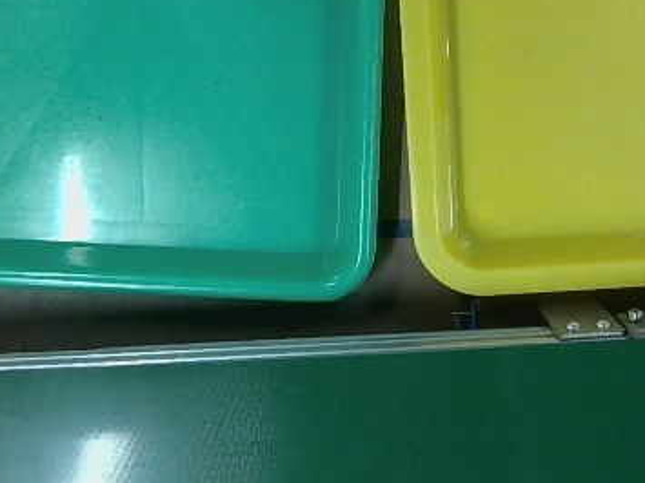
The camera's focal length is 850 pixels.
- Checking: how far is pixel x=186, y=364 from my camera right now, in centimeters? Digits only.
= 41.5
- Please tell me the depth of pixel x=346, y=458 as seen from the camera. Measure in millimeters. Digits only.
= 418
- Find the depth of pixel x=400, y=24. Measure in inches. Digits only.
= 16.3
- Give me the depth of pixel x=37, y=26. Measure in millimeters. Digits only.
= 458
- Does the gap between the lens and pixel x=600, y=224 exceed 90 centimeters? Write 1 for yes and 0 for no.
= 0
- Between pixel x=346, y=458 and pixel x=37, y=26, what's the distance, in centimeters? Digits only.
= 27.3
